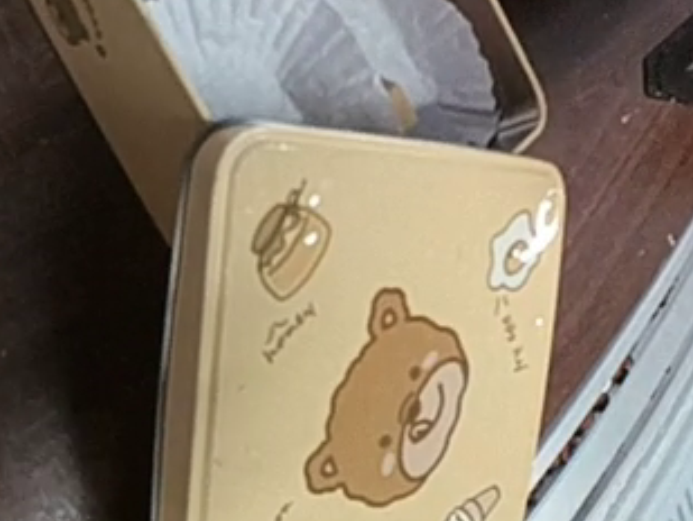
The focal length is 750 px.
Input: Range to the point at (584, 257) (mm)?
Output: The camera is 320 mm from the point at (584, 257).
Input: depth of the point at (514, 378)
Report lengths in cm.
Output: It's 21.2 cm away.
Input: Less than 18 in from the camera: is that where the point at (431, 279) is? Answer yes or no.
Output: Yes.
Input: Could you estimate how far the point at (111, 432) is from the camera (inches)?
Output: Approximately 7.3 in.
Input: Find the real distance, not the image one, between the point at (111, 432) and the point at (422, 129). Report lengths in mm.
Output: My estimate is 138 mm.
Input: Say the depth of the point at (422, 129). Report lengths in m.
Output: Depth: 0.247 m.
